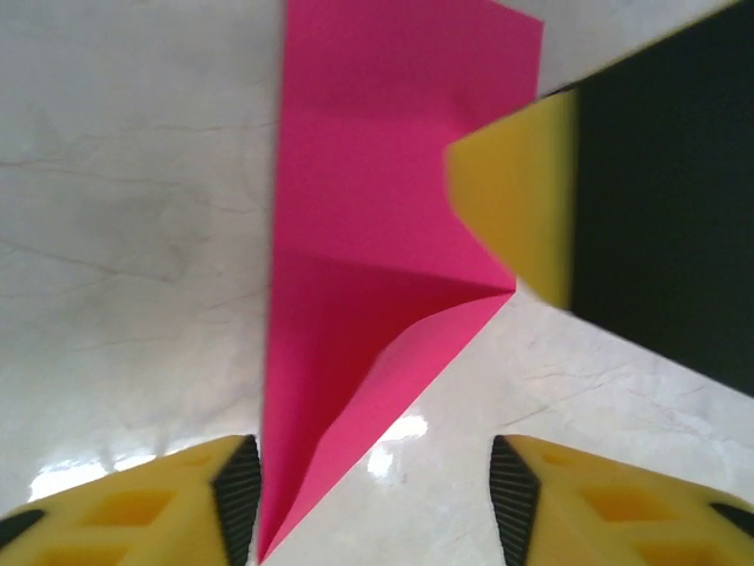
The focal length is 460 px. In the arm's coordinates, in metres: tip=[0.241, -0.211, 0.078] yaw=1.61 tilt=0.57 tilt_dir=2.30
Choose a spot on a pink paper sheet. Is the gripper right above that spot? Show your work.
Pink paper sheet: pixel (385, 285)
Where the gripper would land: (287, 378)
Gap right in the image ~ 0.034 m
Gap up in the image ~ 0.028 m
Image right, in the arm's axes = (cos(yaw), sin(yaw)) = (cos(1.61), sin(1.61)) = (-0.039, 0.999)
Image up, in the arm's axes = (-sin(yaw), cos(yaw)) = (-0.999, -0.039)
Move = gap right * image right + gap up * image up = 0.034 * (-0.039, 0.999) + 0.028 * (-0.999, -0.039) = (-0.029, 0.033) m
Target = tip + move = (0.241, -0.211) + (-0.029, 0.033) = (0.212, -0.178) m
Length of the move = sqrt((-0.029)**2 + 0.033**2) = 0.044 m
Lined up (within 0.02 m)? 0.044 >= 0.02, so no
